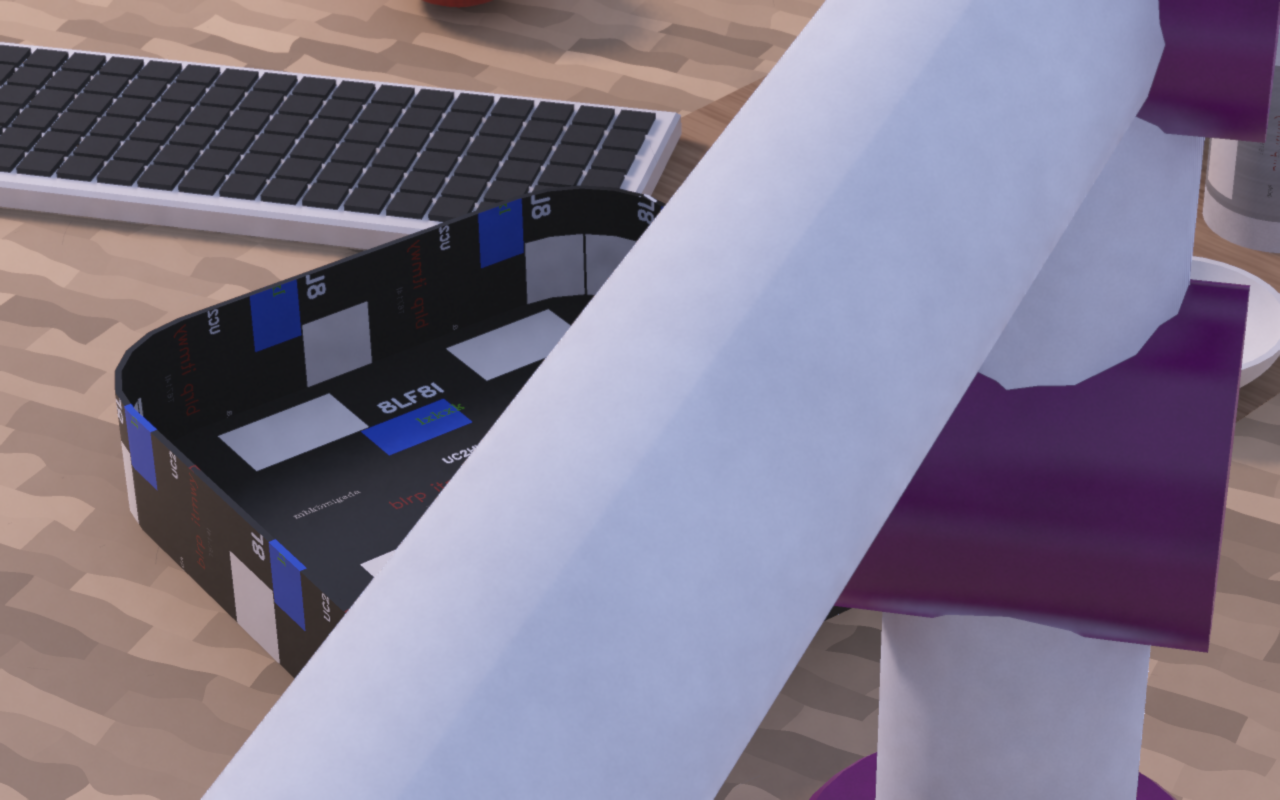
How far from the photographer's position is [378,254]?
121.8cm

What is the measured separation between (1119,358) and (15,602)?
47.6cm

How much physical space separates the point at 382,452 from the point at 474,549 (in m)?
0.62

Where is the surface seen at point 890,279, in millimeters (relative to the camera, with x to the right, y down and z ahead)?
(52, -25, 644)

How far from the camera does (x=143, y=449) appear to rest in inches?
44.17

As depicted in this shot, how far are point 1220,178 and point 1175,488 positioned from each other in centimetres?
53.6

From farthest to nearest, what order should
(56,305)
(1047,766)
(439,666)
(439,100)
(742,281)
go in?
1. (439,100)
2. (56,305)
3. (1047,766)
4. (742,281)
5. (439,666)

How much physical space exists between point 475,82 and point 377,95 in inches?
2.54

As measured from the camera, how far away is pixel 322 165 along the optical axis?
1.36m

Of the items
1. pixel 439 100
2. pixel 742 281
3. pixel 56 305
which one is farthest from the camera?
pixel 439 100

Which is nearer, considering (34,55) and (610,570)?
(610,570)

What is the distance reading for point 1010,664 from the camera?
0.85m

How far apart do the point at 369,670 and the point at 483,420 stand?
656 millimetres

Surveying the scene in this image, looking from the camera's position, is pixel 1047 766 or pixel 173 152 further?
pixel 173 152

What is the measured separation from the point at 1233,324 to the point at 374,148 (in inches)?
24.50

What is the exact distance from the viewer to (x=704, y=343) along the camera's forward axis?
0.61 meters

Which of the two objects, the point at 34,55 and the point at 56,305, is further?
the point at 34,55

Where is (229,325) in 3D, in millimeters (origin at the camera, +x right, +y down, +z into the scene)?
(-159, -29, 1189)

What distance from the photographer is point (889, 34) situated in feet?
2.28

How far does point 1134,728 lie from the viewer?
88.6cm

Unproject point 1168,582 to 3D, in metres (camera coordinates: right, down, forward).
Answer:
(0.139, 0.048, 0.810)

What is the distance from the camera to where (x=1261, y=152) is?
128.7 cm

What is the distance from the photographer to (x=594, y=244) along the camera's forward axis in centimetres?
127.0
